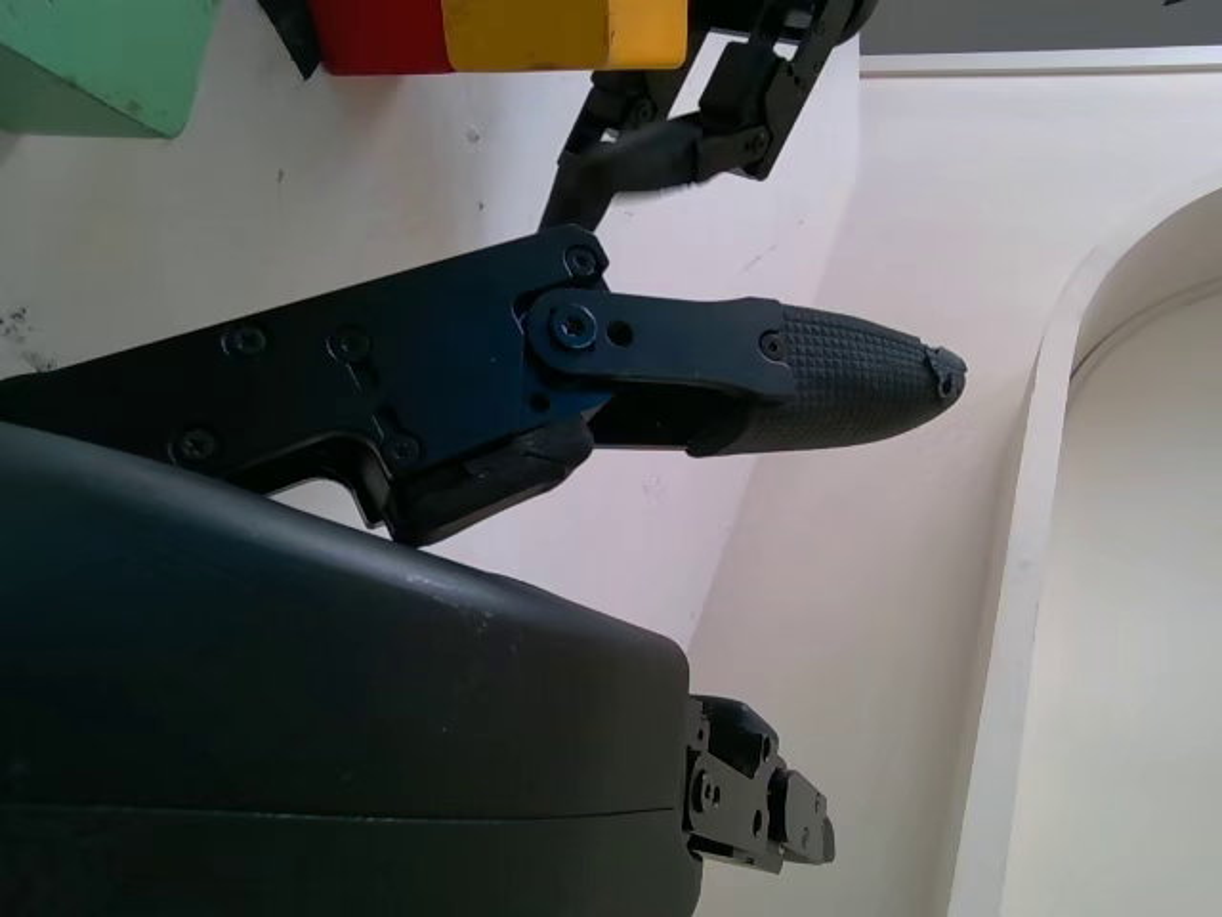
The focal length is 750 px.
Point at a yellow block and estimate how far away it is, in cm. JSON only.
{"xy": [489, 33], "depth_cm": 18.4}
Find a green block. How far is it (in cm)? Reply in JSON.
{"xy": [90, 67], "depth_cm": 12.0}
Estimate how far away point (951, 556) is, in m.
0.717
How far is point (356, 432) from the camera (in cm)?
7.9
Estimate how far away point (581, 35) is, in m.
0.175
